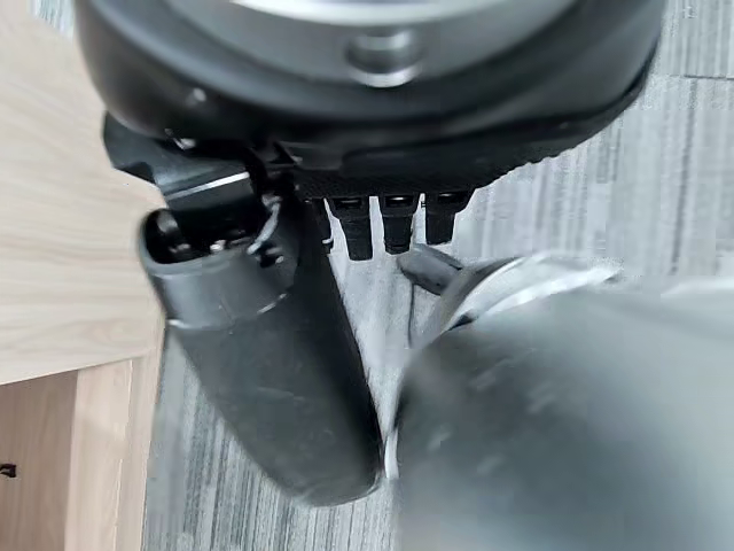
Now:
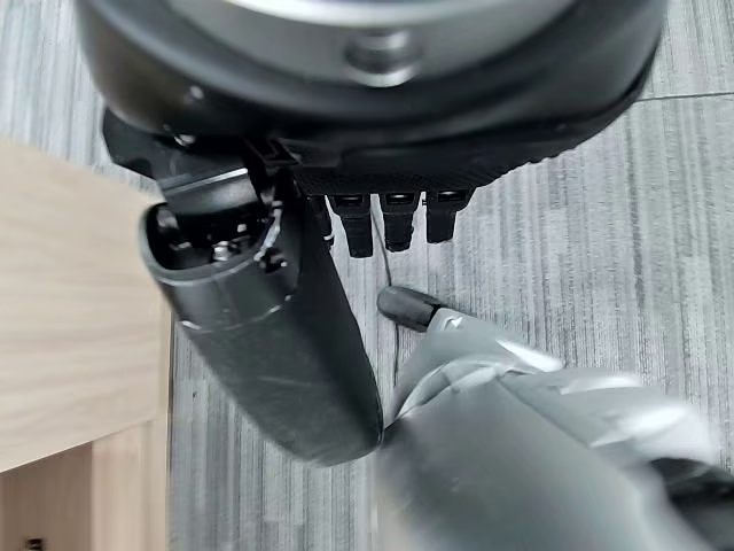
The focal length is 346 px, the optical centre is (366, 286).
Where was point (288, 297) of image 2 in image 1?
on the gripper
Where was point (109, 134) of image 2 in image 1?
on the gripper
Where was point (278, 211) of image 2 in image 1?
on the gripper
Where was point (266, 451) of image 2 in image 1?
hidden
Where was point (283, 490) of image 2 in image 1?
hidden
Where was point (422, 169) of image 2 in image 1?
on the gripper
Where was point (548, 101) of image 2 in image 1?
on the gripper
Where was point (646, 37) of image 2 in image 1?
on the gripper
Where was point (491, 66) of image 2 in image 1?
on the gripper
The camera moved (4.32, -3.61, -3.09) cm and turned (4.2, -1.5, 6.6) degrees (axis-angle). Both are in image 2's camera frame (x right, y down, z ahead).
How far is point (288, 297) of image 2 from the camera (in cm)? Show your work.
Same point in image 1: it moves with the camera, so can't triangulate
Depth by eye ~ 5.9 cm
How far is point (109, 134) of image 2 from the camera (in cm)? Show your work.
Same point in image 1: it moves with the camera, so can't triangulate
Depth by eye ~ 5.5 cm
